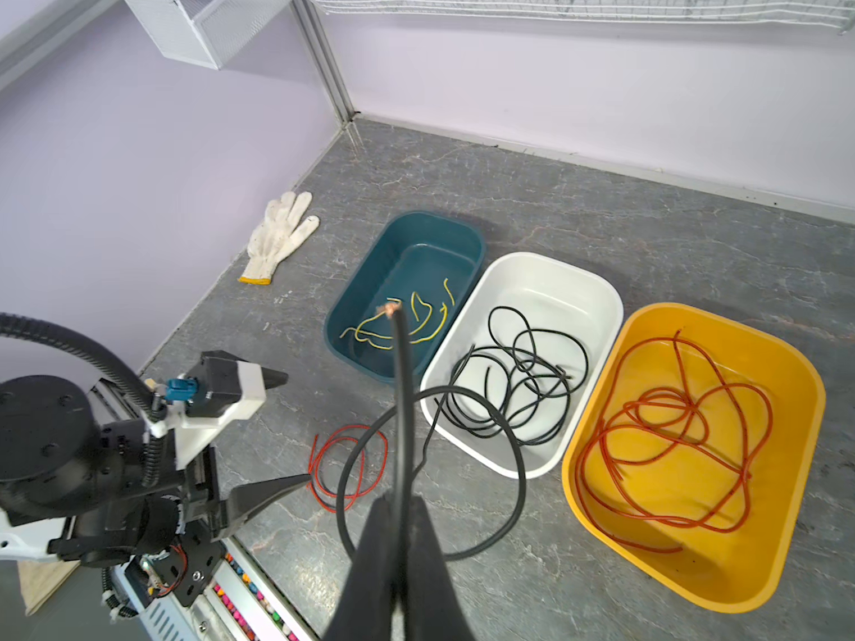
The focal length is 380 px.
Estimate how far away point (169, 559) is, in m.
0.491
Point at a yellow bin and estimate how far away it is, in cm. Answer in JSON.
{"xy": [724, 570], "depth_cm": 34.0}
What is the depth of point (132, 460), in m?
0.285
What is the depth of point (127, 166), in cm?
59.7
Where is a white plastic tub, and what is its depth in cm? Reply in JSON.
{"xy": [567, 298], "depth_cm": 49.8}
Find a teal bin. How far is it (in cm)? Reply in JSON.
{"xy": [424, 256], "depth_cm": 61.3}
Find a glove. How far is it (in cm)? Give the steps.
Position in the image: (278, 235)
Endpoints: (240, 277), (311, 194)
Size in the image = √((311 − 240)² + (277 − 194)²) = 109 px
Actual size ≈ 20.9 cm
Depth = focal length × actual size ÷ size in the image = 380 × 20.9 ÷ 109 = 72.9 cm
